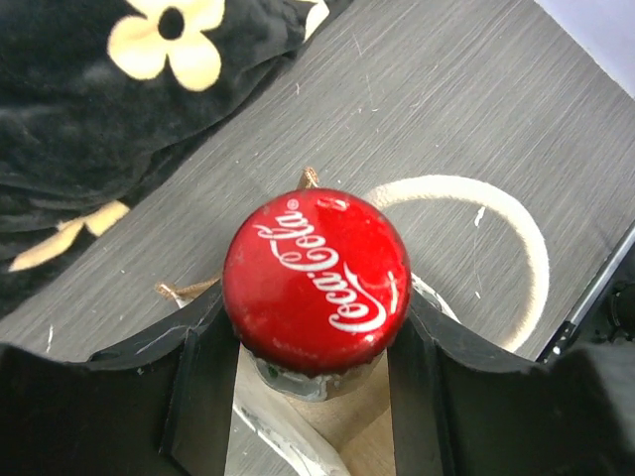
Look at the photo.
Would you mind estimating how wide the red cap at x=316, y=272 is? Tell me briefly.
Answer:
Probably around 4.9 centimeters.
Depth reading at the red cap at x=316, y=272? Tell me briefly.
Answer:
The depth is 9.5 centimeters.
